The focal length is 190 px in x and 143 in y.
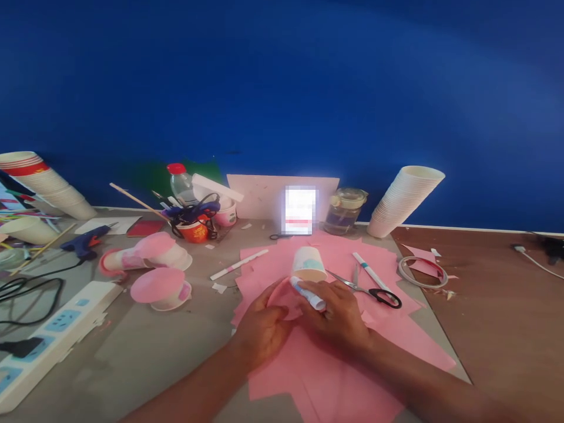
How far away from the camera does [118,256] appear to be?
0.371 m

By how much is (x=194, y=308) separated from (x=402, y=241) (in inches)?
19.69

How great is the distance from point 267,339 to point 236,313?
0.105 meters

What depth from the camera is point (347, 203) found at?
0.395m

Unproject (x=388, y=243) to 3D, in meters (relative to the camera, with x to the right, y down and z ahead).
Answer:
(0.266, 0.106, 0.471)

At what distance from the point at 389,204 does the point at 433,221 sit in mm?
999

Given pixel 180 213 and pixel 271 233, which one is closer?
pixel 180 213

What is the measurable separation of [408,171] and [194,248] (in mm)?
509

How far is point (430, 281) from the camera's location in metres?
0.379

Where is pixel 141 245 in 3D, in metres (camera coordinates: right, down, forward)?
(-0.259, 0.084, 0.343)

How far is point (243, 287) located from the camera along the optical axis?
36.3 centimetres

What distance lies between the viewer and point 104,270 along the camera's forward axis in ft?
1.219

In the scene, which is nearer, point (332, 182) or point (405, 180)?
point (405, 180)

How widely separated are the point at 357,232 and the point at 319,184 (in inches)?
8.44

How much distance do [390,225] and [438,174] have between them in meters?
0.171

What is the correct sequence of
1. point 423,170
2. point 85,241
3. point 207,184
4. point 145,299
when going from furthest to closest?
point 85,241 → point 207,184 → point 423,170 → point 145,299

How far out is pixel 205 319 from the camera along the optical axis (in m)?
0.312

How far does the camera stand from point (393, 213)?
0.401 m

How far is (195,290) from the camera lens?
1.191 feet

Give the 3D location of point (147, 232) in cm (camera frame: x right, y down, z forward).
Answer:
(-36.3, 7.3, 50.1)

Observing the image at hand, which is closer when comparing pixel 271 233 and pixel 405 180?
pixel 405 180

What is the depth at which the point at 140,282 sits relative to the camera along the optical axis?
0.302 meters

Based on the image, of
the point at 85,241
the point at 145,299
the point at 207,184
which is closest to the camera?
the point at 145,299
